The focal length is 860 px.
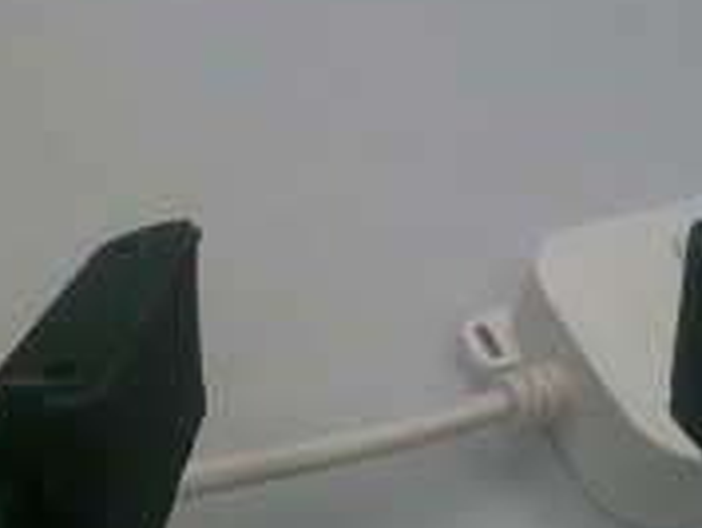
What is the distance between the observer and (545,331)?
0.643 feet

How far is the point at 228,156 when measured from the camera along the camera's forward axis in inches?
10.37

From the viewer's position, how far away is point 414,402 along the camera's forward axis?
8.23 inches

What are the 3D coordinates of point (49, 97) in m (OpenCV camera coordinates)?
(-0.098, -0.054, 0.277)

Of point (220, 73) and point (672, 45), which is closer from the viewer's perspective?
point (220, 73)

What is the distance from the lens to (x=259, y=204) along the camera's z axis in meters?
0.25

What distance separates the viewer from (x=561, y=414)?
0.19 meters

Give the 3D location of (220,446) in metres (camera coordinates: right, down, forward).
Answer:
(-0.030, 0.041, 0.198)

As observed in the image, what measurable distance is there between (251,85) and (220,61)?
0.02 m

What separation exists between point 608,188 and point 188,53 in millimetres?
149

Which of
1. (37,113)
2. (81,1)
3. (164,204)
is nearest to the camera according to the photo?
(164,204)

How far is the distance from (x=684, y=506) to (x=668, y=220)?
2.72 inches

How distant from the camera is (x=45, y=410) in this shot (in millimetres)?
68

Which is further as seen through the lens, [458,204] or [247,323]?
[458,204]

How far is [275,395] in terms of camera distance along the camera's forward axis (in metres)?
0.21

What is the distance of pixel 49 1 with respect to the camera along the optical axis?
0.31 metres

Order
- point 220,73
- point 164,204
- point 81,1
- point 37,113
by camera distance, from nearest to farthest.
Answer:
point 164,204
point 37,113
point 220,73
point 81,1

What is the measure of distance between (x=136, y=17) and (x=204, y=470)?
200 mm

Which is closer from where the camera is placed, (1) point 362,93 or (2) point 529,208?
(2) point 529,208

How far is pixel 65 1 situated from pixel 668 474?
0.857 feet

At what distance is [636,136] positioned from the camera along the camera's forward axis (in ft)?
0.93

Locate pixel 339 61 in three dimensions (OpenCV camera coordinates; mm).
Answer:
(-4, -71, 301)

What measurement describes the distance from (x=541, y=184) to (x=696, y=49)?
107 mm
